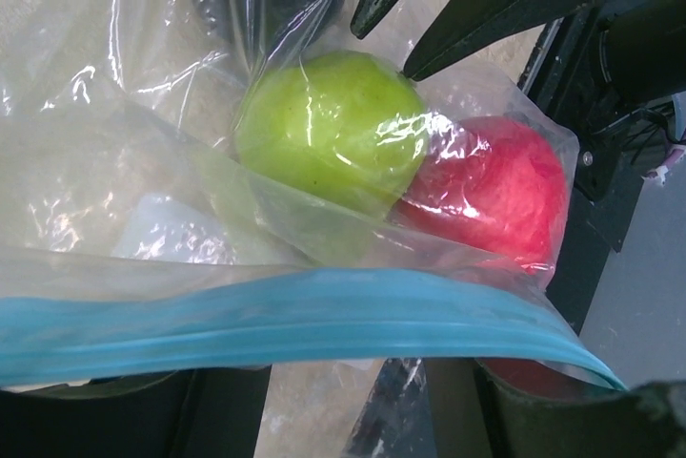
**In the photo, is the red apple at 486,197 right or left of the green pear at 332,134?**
right

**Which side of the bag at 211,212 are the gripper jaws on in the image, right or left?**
right

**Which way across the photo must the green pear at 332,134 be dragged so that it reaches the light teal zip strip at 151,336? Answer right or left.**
left

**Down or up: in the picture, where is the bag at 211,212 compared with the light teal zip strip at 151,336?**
up

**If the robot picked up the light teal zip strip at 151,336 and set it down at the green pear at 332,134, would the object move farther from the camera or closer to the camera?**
farther

